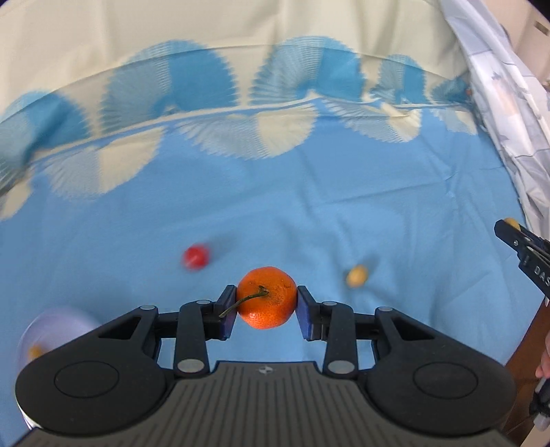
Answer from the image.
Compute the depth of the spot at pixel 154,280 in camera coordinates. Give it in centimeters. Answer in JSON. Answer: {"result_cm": 29.6}
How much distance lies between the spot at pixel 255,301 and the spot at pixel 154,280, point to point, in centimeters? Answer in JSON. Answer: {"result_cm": 22.0}
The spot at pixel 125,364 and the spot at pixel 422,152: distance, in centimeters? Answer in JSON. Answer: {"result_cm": 57.9}
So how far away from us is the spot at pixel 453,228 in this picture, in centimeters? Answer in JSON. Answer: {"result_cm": 36.2}
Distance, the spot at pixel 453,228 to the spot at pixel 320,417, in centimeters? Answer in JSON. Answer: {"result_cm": 44.9}
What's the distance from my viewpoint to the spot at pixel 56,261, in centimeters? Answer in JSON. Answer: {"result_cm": 28.8}
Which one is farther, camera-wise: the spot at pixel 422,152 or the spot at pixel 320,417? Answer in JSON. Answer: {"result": "spot at pixel 422,152"}
